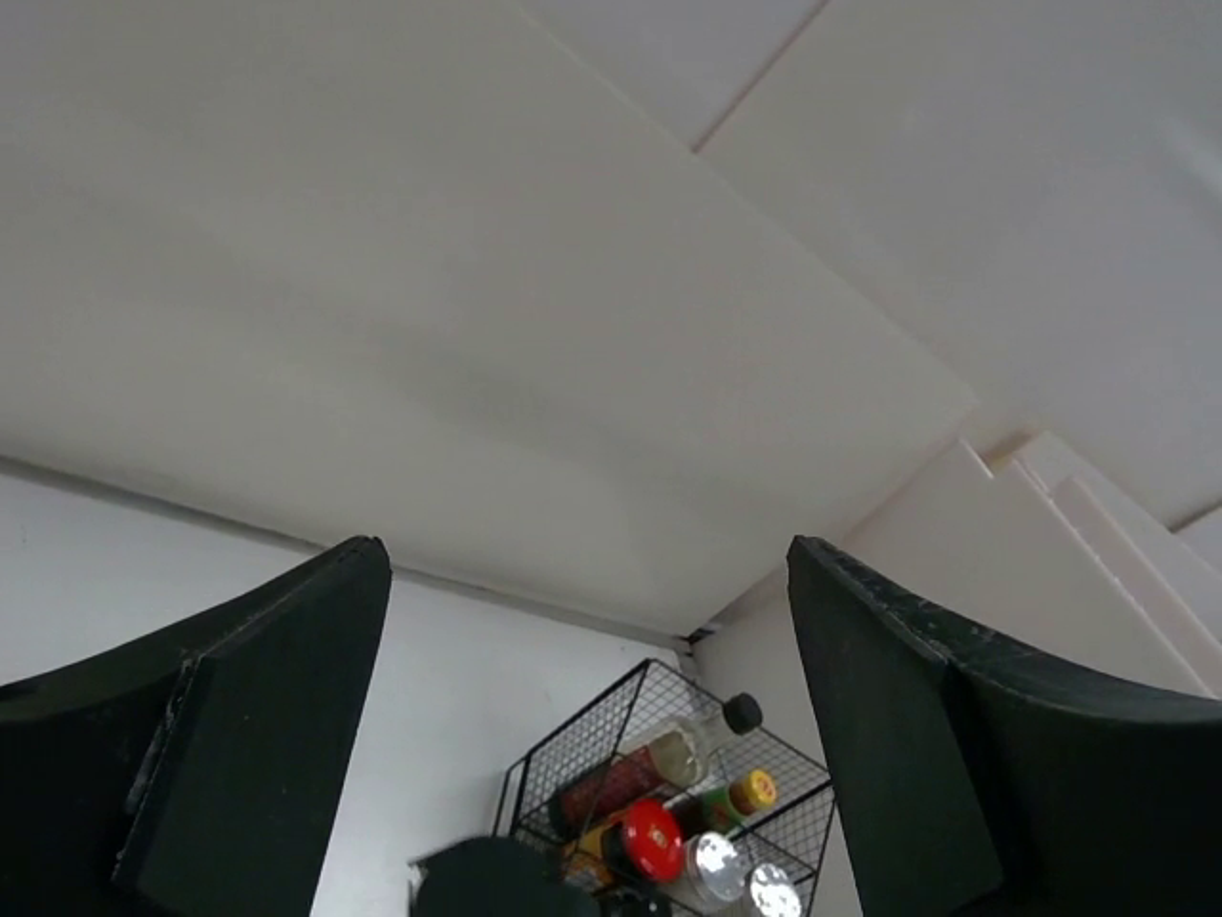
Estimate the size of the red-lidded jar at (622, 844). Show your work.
Physical size ≈ 10.6 cm
Opposite edges: (563, 851), (680, 838)
Size in pixels = √((680 - 563)² + (851 - 838)²) = 118 px
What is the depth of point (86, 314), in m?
0.58
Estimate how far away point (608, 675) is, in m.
0.99
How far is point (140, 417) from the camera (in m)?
0.66
